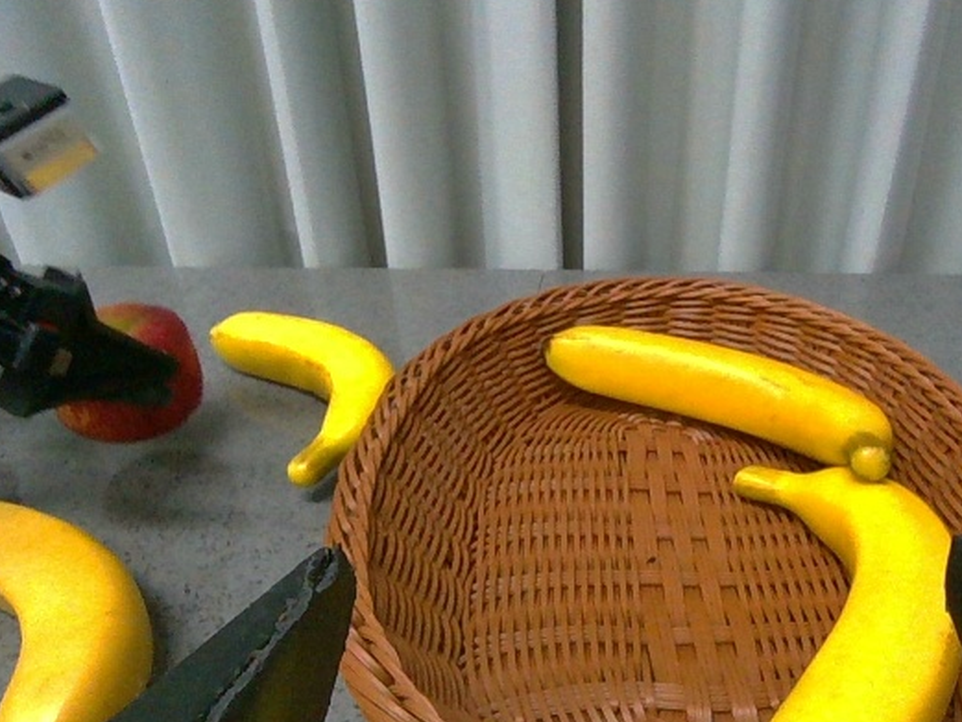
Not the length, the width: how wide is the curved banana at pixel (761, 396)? Somewhere near 39 millimeters.
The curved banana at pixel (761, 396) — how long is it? Around 177 millimeters long.
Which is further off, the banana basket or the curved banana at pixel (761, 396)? It's the curved banana.
